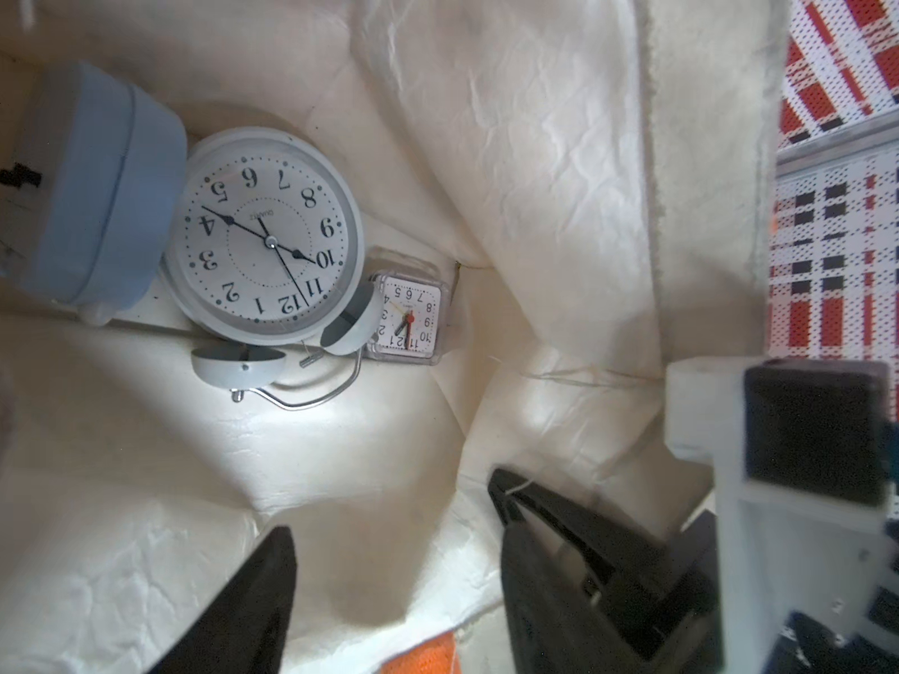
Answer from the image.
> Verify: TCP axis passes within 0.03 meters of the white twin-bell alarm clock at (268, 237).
no
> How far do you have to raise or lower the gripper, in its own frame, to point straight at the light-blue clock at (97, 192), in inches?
2.7 inches up
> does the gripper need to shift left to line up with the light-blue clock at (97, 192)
yes
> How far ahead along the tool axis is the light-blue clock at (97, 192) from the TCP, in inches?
roughly 3.5 inches
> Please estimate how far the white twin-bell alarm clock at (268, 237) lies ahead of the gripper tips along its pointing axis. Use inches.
roughly 5.7 inches
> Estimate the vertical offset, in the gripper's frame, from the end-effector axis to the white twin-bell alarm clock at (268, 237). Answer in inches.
1.5 inches up
